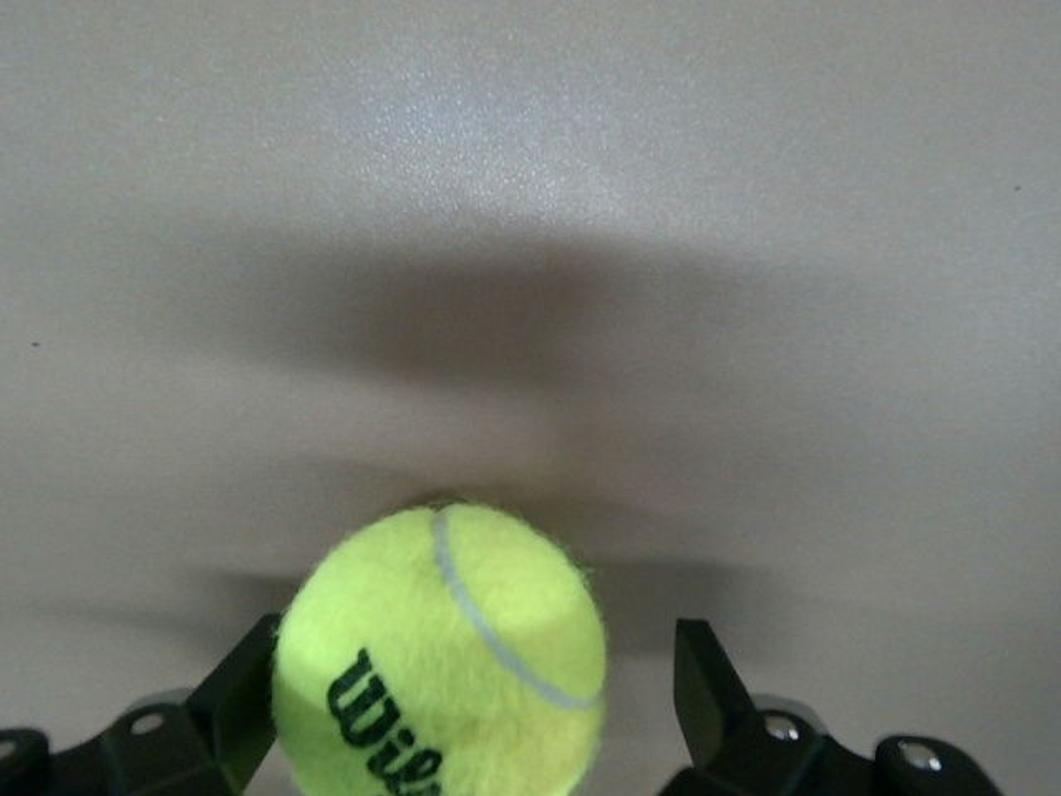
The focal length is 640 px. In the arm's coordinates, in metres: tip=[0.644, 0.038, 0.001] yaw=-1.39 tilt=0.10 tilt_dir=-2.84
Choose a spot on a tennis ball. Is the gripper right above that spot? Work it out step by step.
Tennis ball: pixel (438, 657)
Spot straight below the gripper: (492, 634)
Offset right in the picture: about -0.007 m
Offset up in the picture: about 0.024 m, after correcting for the viewing angle (in raw pixels, the point is below the landing spot)
Picture right, in the arm's axes = (cos(yaw), sin(yaw)) = (cos(-1.39), sin(-1.39)) = (0.180, -0.984)
Picture up, in the arm's axes = (-sin(yaw), cos(yaw)) = (0.984, 0.180)
Move = offset right * picture right + offset up * picture up = -0.007 * (0.180, -0.984) + 0.024 * (0.984, 0.180) = (0.022, 0.011) m
Target = tip + move = (0.644, 0.038) + (0.022, 0.011) = (0.666, 0.049) m
Distance to move = sqrt(0.022^2 + 0.011^2) = 0.025 m
Lined up (within 0.02 m)? 0.025 >= 0.02, so no
